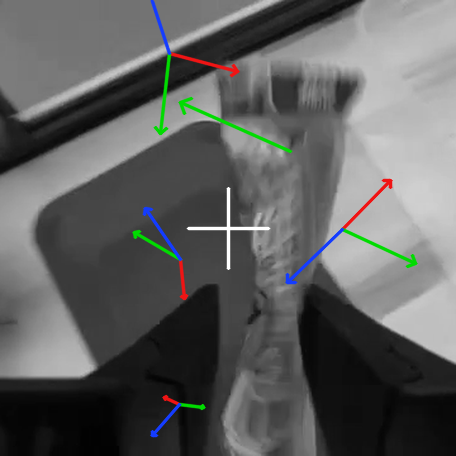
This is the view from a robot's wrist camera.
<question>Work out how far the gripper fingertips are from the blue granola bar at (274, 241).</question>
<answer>Roughly 0.023 m</answer>
